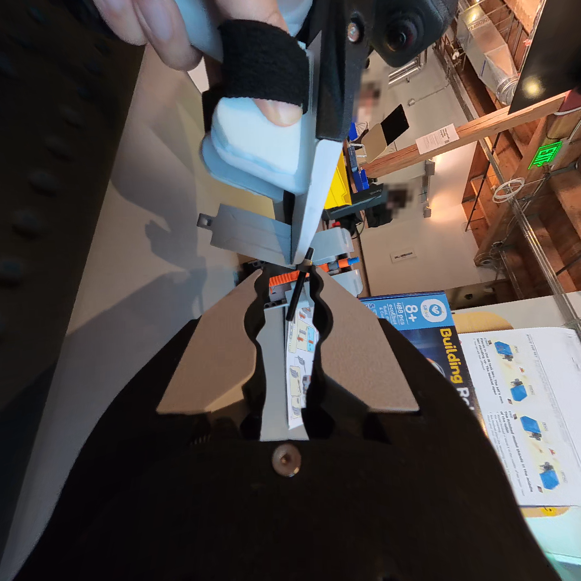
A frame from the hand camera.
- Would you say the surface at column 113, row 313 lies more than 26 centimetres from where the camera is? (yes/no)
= No
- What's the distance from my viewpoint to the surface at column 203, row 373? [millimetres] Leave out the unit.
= 73
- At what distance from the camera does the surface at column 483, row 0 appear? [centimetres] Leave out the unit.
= 381.3
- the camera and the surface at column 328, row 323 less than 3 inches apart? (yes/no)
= No
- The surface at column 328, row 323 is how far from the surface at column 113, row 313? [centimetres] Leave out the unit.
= 12.4
